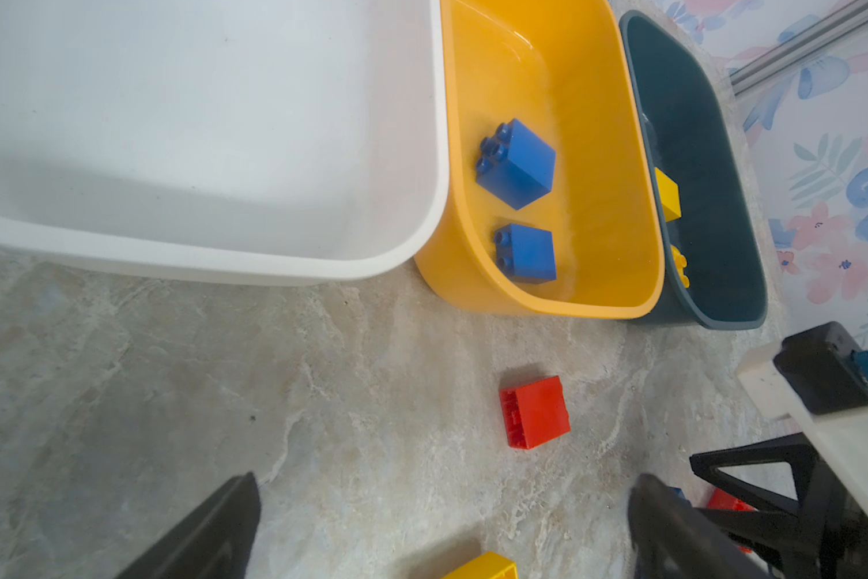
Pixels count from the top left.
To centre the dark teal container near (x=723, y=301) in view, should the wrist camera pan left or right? Right.
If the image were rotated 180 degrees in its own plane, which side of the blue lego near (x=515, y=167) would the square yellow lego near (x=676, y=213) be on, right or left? Left.
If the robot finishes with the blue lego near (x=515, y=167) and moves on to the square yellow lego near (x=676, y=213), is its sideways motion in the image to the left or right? Right.
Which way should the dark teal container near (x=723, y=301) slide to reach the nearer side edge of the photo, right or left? Right.
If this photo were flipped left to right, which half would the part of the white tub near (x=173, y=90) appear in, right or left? Right.
